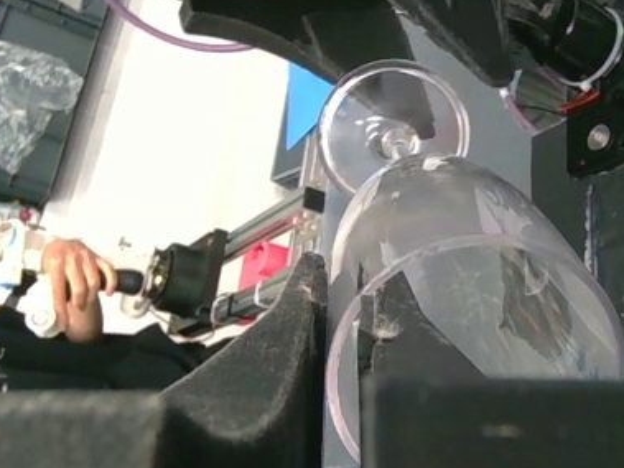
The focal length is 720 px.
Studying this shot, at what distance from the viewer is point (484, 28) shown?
0.257 meters

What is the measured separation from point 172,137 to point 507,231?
235.5 centimetres

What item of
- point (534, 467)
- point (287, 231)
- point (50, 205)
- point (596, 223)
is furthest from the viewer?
point (50, 205)

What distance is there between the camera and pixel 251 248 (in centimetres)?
108.5

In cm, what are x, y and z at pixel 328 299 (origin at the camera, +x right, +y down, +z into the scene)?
(0.3, 1.0, 11.8)

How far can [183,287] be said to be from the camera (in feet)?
3.695

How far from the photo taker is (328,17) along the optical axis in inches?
12.45

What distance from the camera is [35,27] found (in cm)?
229.1

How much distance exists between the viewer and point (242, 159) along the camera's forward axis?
2506 mm

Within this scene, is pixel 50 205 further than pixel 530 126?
Yes

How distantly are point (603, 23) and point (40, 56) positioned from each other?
6.599ft

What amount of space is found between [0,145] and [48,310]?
4.017 ft

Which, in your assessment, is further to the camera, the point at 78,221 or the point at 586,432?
the point at 78,221

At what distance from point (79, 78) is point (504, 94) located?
1.848 metres

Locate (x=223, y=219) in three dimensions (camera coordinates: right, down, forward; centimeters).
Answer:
(-28.9, -5.0, 242.6)

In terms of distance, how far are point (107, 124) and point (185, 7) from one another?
6.946 feet

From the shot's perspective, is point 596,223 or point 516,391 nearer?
point 516,391

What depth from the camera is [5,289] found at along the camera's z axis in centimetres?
112.6

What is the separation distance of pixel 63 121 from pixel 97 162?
0.163 meters

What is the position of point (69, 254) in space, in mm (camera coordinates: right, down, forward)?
(-351, 28, 1092)

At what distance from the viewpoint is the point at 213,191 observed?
2.431 m

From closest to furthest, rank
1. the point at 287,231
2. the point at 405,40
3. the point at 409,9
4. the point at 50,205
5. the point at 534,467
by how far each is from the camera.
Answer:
the point at 534,467 < the point at 409,9 < the point at 405,40 < the point at 287,231 < the point at 50,205

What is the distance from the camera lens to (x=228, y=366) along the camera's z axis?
0.293 feet
